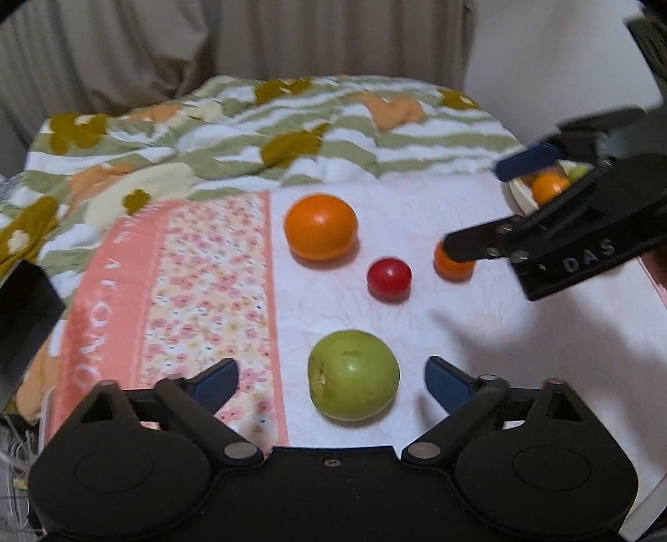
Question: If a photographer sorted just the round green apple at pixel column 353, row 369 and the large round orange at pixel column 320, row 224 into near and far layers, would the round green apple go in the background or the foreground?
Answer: the foreground

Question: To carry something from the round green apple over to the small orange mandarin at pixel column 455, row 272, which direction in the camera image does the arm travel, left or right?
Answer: right

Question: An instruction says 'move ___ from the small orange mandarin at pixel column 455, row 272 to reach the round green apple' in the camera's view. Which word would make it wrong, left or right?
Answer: right

